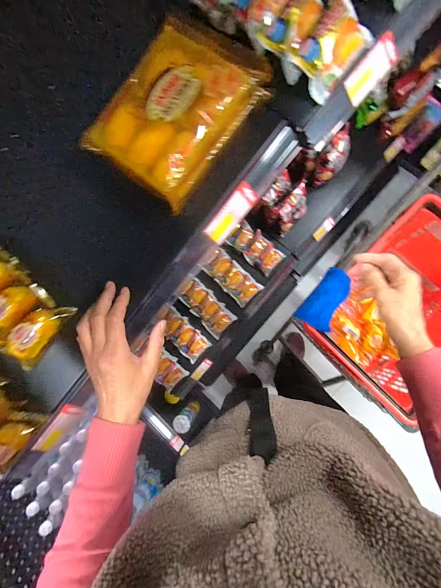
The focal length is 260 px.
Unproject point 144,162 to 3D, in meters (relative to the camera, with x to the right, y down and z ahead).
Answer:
(-0.094, -0.162, 0.323)

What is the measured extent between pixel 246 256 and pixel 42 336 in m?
0.661

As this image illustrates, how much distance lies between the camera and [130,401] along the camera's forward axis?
0.329 metres

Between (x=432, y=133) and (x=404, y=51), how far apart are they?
52.8 centimetres

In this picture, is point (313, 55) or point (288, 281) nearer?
point (313, 55)

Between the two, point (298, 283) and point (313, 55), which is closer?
point (313, 55)

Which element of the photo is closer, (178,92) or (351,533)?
(351,533)

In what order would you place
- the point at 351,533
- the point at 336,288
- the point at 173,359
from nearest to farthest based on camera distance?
the point at 351,533 → the point at 336,288 → the point at 173,359

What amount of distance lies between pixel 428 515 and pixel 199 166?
394mm

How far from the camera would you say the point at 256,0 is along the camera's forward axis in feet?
1.147

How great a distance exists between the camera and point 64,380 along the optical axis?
0.397 meters

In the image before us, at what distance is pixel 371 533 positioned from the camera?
193 mm

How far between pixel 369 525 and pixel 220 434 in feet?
0.765

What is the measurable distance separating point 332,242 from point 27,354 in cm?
118.0

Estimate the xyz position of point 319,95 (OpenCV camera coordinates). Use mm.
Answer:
(135, -270, 358)

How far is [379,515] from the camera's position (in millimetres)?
191

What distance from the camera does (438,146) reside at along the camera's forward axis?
1077 millimetres

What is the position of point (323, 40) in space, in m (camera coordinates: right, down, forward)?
(0.131, -0.323, 0.334)

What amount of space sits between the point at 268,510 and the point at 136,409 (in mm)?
198

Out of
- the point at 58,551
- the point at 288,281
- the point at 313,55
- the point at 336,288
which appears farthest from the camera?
the point at 288,281

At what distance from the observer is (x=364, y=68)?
0.373 metres

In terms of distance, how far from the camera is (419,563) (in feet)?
0.540

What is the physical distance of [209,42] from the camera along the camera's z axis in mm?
326
